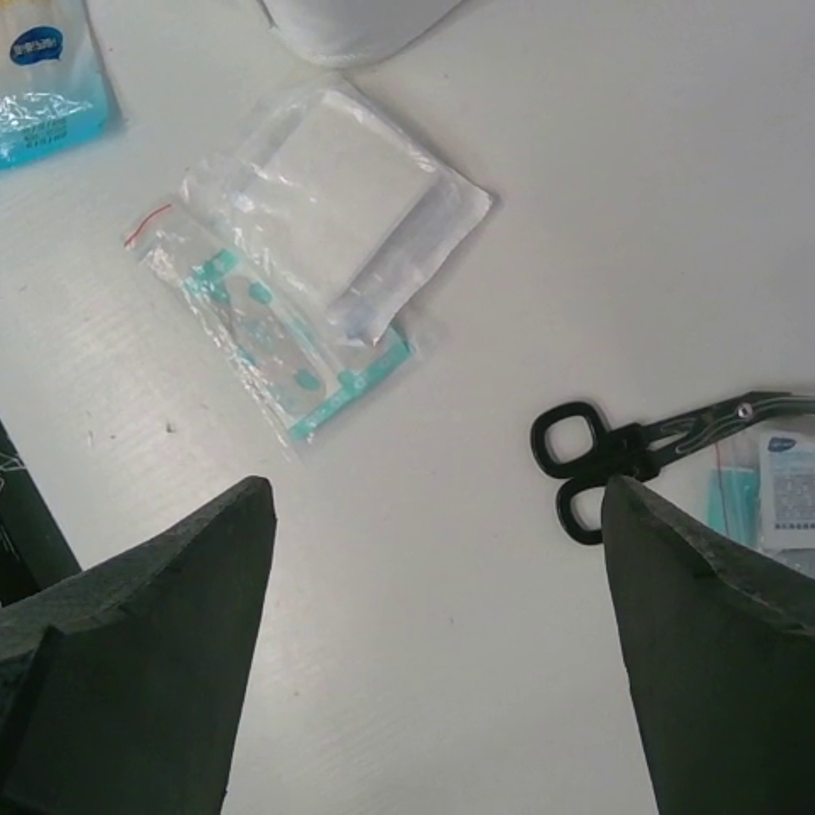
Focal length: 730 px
Relative to my fingertips, how far to the side is the white plastic bottle? (Unit: cm) No need to be exact. Reply in plain English.
4 centimeters to the left, more or less.
